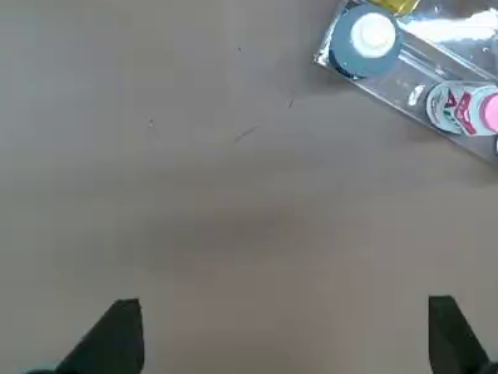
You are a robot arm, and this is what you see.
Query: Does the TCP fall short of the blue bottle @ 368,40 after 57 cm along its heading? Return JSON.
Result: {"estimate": false}
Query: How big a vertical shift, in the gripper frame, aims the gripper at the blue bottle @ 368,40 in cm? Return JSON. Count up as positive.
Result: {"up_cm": 10.1}
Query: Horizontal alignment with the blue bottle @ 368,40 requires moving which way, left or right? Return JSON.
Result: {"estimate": "right"}
